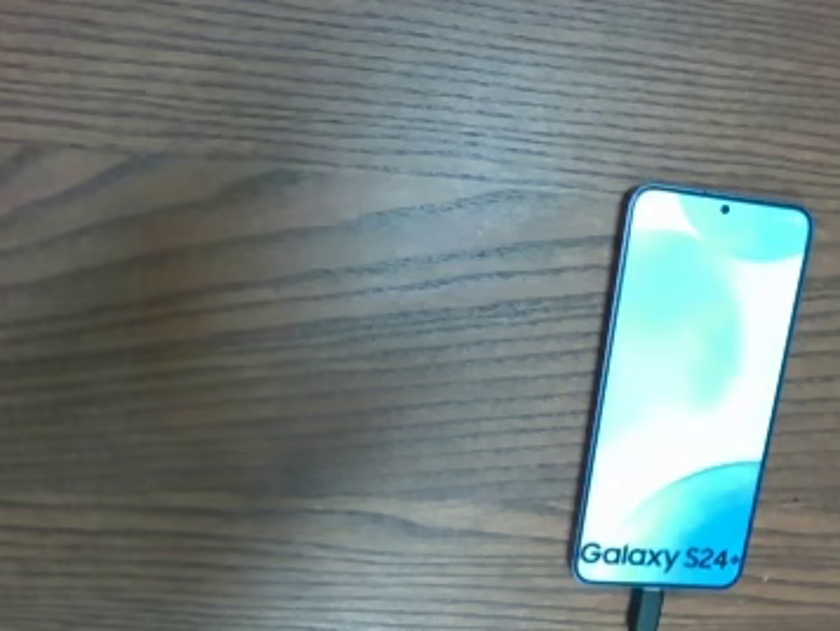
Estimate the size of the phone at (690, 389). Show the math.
Physical span ≈ 15.6 cm
Edge pixels: (658, 584), (722, 196)
Span in pixels = √((722 - 658)² + (584 - 196)²) = 393 px
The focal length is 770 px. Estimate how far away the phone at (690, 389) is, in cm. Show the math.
Depth = focal length · physical span / span in pixels = 770 · 15.6 / 393 = 30.6 cm
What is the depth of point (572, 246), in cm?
28.9
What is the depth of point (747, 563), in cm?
33.2
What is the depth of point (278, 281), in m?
0.275
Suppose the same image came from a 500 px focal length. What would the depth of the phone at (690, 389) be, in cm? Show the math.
Depth = focal length · physical span / span in pixels = 500 · 15.6 / 393 = 19.8 cm
